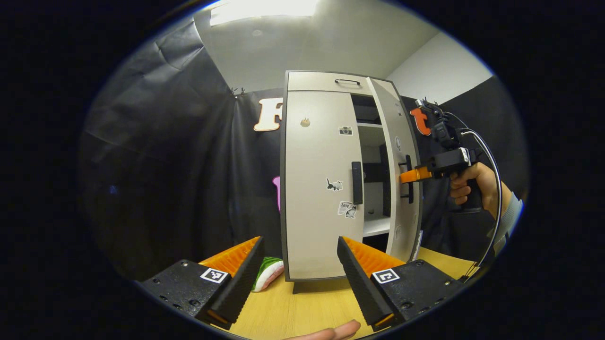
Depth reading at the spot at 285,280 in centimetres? 41.9 centimetres.
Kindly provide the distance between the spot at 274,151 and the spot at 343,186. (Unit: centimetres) 58.9 centimetres.
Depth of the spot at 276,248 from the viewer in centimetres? 85.0 centimetres.
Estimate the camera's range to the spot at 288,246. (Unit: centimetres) 42.4 centimetres.
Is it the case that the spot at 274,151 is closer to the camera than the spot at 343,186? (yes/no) No.
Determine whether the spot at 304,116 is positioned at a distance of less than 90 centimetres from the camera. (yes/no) Yes.
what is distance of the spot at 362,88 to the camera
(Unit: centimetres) 52.5 centimetres.
